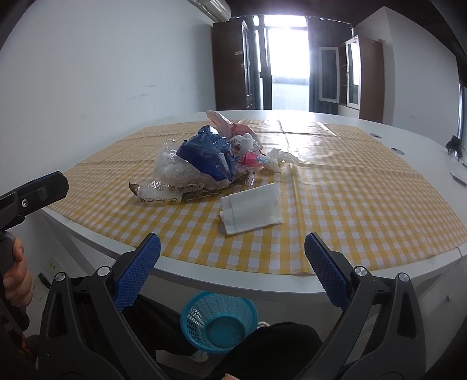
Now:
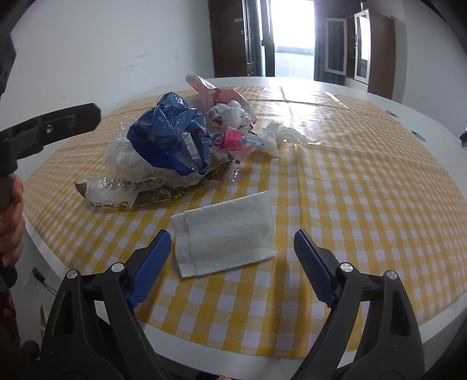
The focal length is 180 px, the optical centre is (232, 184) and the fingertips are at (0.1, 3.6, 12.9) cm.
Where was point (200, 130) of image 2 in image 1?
[229, 152]
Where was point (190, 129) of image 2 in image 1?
[223, 151]
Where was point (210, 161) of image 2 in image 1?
[235, 173]
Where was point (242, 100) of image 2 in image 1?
[252, 132]
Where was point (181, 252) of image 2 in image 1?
[228, 218]
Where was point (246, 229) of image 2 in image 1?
[265, 203]
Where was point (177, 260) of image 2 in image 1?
[224, 224]
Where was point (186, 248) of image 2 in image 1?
[230, 215]
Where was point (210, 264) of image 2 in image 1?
[245, 226]
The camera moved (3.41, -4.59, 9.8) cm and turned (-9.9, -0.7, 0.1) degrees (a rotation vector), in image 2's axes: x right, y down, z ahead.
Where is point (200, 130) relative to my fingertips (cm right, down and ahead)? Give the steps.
In image 1: (229, 152)
Lens distortion: small
Without the rotation = (229, 152) rotated by (9.9, 0.7, -0.1) degrees = (231, 119)
Parallax in x = 231 − 200 = 31 px
Pixels from centre = 231 − 232 = -1 px
Depth = (focal length × move right − pixels from centre × move ahead) ÷ parallax = (180 × 3.41 − (-1) × 9.8) ÷ 31 = (613.8 − (-9.8)) ÷ 31 = 623.6 ÷ 31 = 20.1 cm
Right of the camera ≈ -3.7 cm
Down from the camera ≈ -6.3 cm
Offset = (right, down, depth) − fingertips = (-3.7, -6.3, 20.1) − (0.1, 3.6, 12.9) = (-3.8, -9.9, 7.2) cm
Would closing now pinch that exact spot? no
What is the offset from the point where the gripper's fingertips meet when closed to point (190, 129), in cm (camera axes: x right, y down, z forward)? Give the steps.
In image 1: (223, 151)
Lens distortion: small
Without the rotation = (223, 151) rotated by (9.9, 0.7, -0.1) degrees = (225, 117)
Parallax in x = 225 − 190 = 35 px
Pixels from centre = 225 − 232 = -7 px
Depth = (focal length × move right − pixels from centre × move ahead) ÷ parallax = (180 × 3.41 − (-7) × 9.8) ÷ 35 = (613.8 − (-68.6)) ÷ 35 = 682.4 ÷ 35 = 19.5 cm
Right of the camera ≈ -4.7 cm
Down from the camera ≈ -6.3 cm
Offset = (right, down, depth) − fingertips = (-4.7, -6.3, 19.5) − (0.1, 3.6, 12.9) = (-4.8, -9.9, 6.6) cm
Would closing now pinch that exact spot? no
